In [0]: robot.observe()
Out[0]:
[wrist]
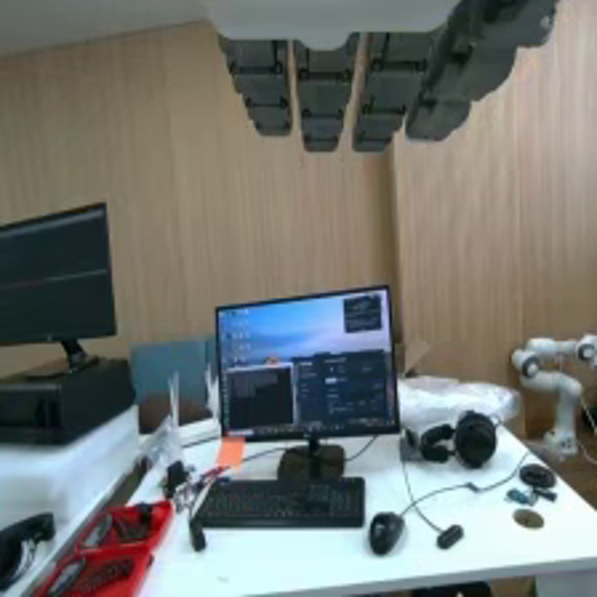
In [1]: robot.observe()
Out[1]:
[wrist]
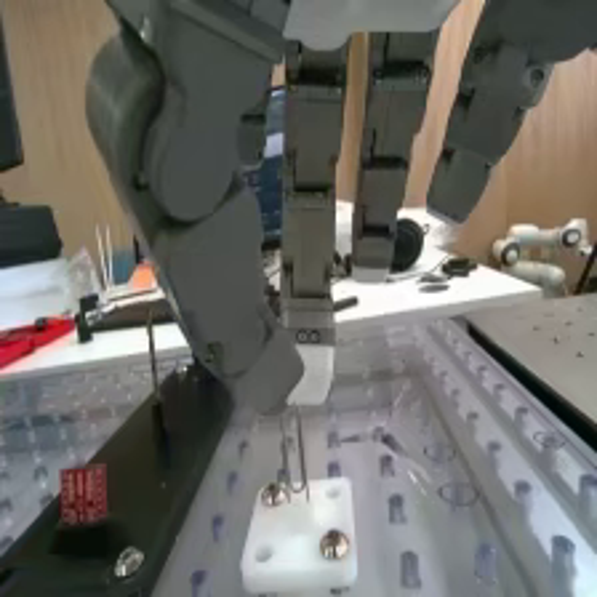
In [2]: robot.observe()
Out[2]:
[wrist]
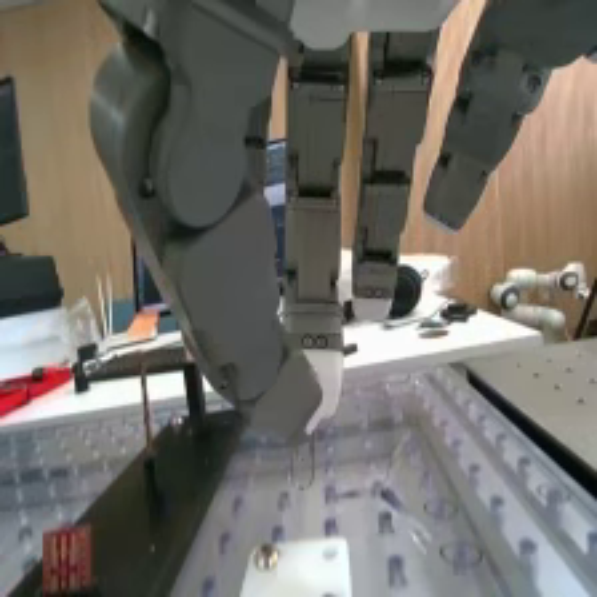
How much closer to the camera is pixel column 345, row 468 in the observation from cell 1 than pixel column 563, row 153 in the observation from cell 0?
2.46m
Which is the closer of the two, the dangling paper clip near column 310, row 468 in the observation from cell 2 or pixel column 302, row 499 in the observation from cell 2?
pixel column 302, row 499 in the observation from cell 2
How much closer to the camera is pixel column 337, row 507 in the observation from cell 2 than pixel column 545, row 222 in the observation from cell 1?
2.42m
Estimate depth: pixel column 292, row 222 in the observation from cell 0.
2.80m
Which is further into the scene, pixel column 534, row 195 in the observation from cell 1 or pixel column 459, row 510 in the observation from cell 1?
pixel column 534, row 195 in the observation from cell 1
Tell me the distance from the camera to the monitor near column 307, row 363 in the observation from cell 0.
1.09m
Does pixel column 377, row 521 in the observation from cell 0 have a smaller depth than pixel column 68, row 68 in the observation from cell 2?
yes
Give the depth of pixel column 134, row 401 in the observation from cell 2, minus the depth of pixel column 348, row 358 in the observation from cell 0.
-0.41m
